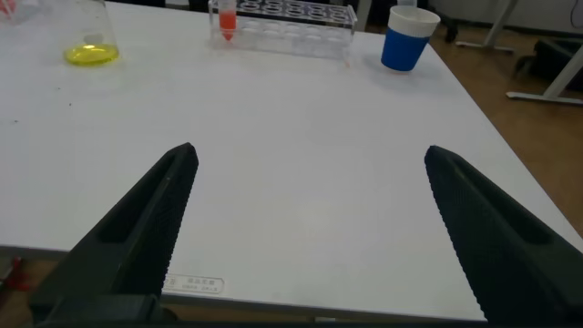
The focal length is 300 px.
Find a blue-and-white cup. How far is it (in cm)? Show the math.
Position in the image: (414, 22)
Edges: (386, 34), (426, 43)
Apparent size = √((426 − 386)² + (43 − 34)²) = 41 px
Physical size ≈ 6.4 cm
Distance = focal length × physical size / apparent size = 300 × 6.4 / 41 = 46.8 cm
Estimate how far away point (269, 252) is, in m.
0.245
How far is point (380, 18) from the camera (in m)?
2.930
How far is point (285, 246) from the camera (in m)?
0.250
